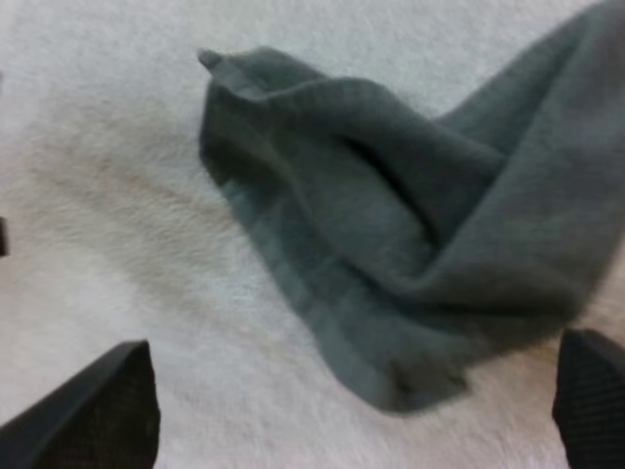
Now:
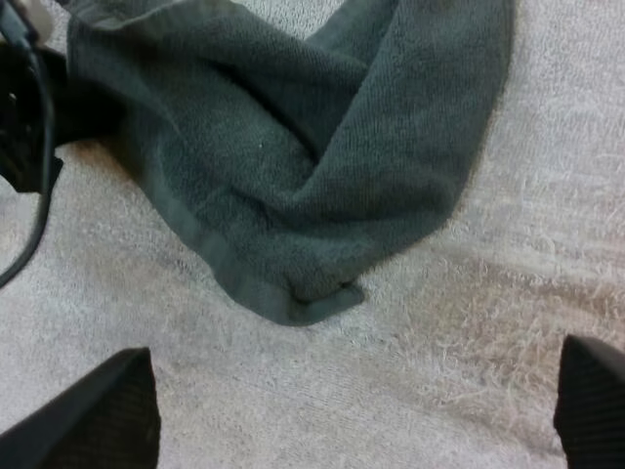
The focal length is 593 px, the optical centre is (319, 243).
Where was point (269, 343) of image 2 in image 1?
[363, 422]
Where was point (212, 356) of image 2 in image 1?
[303, 423]
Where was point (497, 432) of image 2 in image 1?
out of view
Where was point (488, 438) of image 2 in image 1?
out of view
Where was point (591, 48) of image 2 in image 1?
out of view
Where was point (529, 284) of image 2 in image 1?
out of view
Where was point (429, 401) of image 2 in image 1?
out of view
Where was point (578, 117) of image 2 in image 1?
out of view
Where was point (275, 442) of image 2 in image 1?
out of view
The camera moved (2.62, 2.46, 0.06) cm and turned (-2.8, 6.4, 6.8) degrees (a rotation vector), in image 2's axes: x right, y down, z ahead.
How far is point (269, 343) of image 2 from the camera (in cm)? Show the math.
Match in image 1: (363, 422)
Lens distortion: small
Corrected for the turn = (363, 422) rotated by (2.8, -6.4, -6.8) degrees = (315, 388)
Shift in x = 315 − 269 = 46 px
Pixels from centre = 315 − 319 = -4 px
Depth = (focal length × move right − pixels from centre × move ahead) / shift = (593 × 2.62 − (-4) × 0.06) / 46 = (1553.66 − (-0.24)) / 46 = 1553.9 / 46 = 33.8 cm
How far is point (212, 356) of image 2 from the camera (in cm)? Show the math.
Match in image 1: (303, 423)
Lens distortion: small
Corrected for the turn = (303, 423) rotated by (2.8, -6.4, -6.8) degrees = (257, 398)
Shift in x = 257 − 212 = 45 px
Pixels from centre = 257 − 319 = -62 px
Depth = (focal length × move right − pixels from centre × move ahead) / shift = (593 × 2.62 − (-62) × 0.06) / 45 = (1553.66 − (-3.72)) / 45 = 1557.38 / 45 = 34.6 cm
